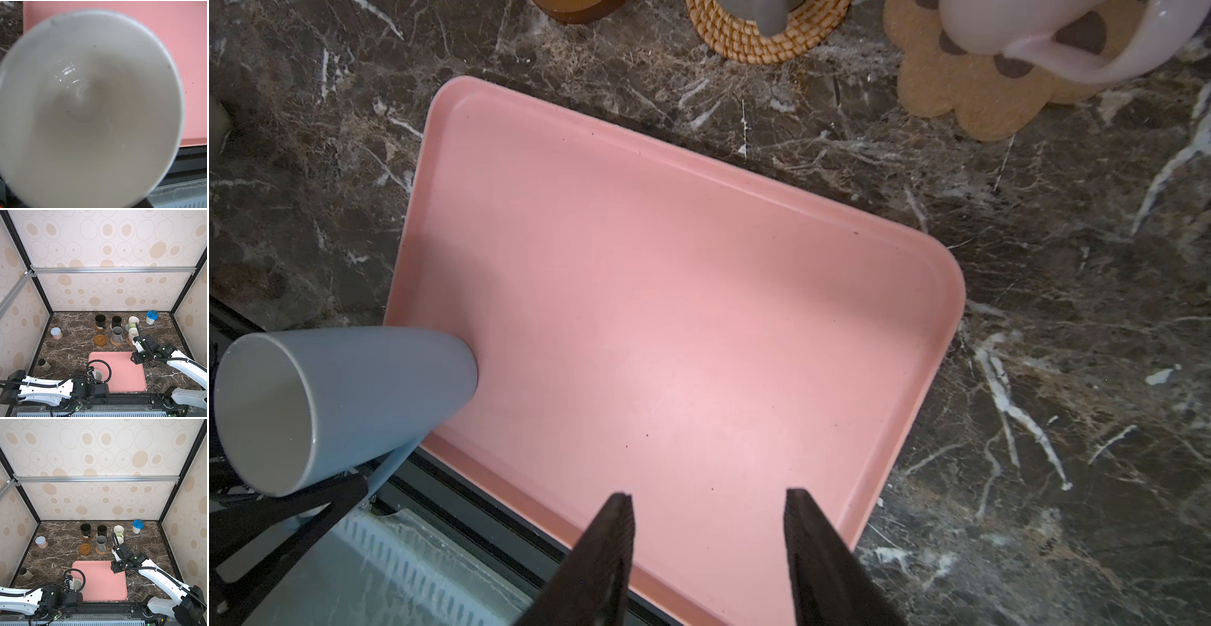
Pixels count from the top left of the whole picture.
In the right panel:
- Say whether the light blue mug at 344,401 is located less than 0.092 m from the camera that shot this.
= Nope
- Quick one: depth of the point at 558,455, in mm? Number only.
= 264
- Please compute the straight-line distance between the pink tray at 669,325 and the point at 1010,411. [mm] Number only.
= 201
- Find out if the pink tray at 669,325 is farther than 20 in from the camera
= Nope
